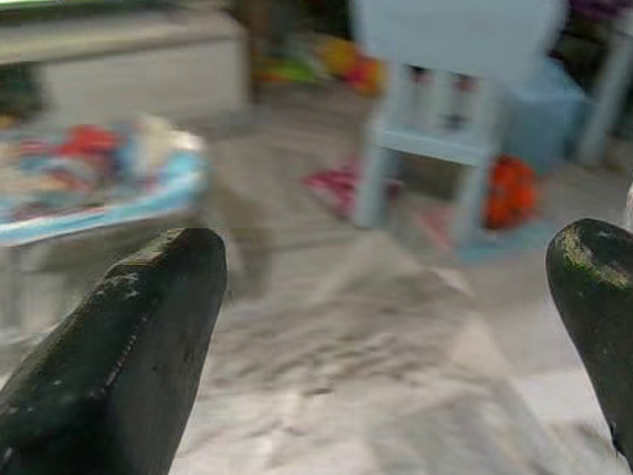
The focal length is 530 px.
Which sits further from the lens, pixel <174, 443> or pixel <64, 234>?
That would be pixel <64, 234>.
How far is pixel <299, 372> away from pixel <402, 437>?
approx 8.9 in
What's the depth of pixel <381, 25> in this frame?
Somewhere near 39.0 in.
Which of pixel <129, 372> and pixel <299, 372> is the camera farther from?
Pixel <299, 372>.
